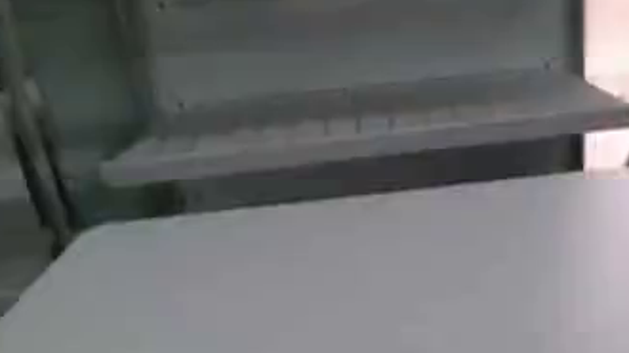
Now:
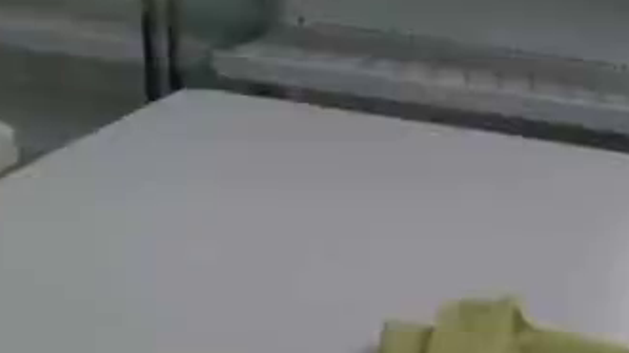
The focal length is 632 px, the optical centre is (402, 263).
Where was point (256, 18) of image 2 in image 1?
[133, 118]
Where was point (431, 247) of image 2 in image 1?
[385, 342]
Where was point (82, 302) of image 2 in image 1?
out of view
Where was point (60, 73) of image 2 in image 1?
out of view
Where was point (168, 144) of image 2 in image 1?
[88, 299]
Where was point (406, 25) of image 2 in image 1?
[285, 85]
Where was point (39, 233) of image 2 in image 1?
out of view
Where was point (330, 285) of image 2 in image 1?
out of view
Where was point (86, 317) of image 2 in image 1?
out of view
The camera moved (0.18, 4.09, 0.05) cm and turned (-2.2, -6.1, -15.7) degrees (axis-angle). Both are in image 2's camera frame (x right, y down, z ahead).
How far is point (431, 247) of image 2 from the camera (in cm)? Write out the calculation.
Match in image 1: (385, 342)
Lens distortion: small
Corrected for the turn = (385, 342) rotated by (2.2, 6.1, 15.7) degrees = (434, 319)
Parallax in y = 319 − 247 = 72 px
Pixels from centre = 319 − 263 = 56 px
Depth = (focal length × move down − pixels from centre × move ahead) ÷ parallax = (632 × 4.09 − 56 × 0.05) ÷ 72 = (2584.88 − 2.8) ÷ 72 = 2582.08 ÷ 72 = 35.9 cm
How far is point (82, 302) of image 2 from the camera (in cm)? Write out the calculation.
Match in image 1: out of view, so can't triangulate
Depth by eye ≈ 27.3 cm
